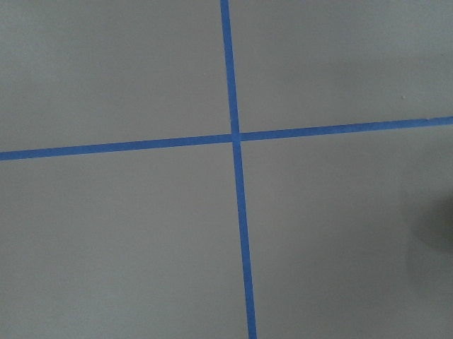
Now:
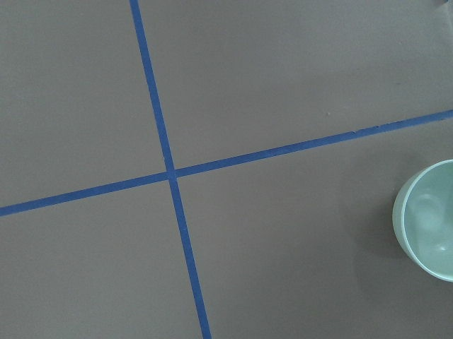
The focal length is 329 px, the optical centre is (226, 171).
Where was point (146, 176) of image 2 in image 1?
[210, 135]
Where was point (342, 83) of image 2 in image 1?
[422, 68]
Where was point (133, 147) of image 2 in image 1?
[201, 105]
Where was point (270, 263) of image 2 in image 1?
[322, 239]
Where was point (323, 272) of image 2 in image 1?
[374, 257]
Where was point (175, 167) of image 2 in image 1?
[241, 131]
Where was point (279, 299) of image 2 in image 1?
[325, 276]
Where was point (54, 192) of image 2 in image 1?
[119, 139]
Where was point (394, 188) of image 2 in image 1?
out of view
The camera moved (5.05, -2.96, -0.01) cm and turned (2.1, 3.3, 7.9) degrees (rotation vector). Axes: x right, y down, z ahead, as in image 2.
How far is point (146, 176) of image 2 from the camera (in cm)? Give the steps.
Same point in image 1: (210, 135)
Lens distortion: small
With the camera's turn undone = (210, 135) rotated by (-2.1, -3.3, -7.9) degrees = (187, 151)
Shift in x = 187 − 146 = 41 px
Pixels from centre = 187 − 226 = -39 px
Depth = (focal length × move right − pixels from centre × move ahead) ÷ shift = (329 × 5.05 − (-39) × (-0.01)) ÷ 41 = (1661.45 − 0.39) ÷ 41 = 1661.06 ÷ 41 = 40.5 cm
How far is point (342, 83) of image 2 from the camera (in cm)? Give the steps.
Same point in image 1: (422, 68)
Lens distortion: small
With the camera's turn undone = (422, 68) rotated by (-2.1, -3.3, -7.9) degrees = (381, 60)
Shift in x = 381 − 342 = 39 px
Pixels from centre = 381 − 226 = 155 px
Depth = (focal length × move right − pixels from centre × move ahead) ÷ shift = (329 × 5.05 − 155 × (-0.01)) ÷ 39 = (1661.45 − (-1.55)) ÷ 39 = 1663 ÷ 39 = 42.6 cm
